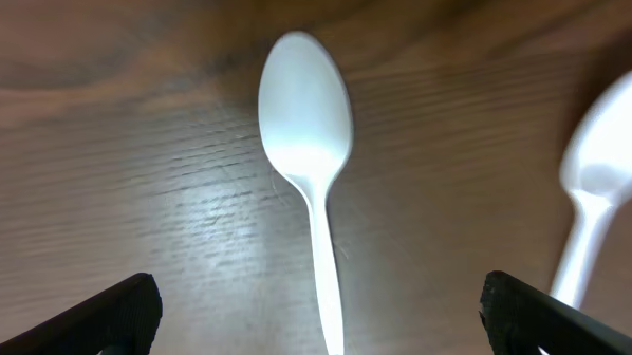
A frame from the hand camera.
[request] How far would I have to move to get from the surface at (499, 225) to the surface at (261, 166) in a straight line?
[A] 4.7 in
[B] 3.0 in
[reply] A
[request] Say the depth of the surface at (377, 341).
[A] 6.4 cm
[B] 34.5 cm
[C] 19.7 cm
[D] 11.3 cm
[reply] C
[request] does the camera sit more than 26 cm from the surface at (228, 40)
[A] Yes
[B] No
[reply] B
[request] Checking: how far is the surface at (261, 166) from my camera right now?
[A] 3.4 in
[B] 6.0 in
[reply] B
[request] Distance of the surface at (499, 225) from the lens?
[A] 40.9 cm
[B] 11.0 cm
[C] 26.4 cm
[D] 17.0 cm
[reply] D
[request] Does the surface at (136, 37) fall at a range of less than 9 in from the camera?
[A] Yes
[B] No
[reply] A
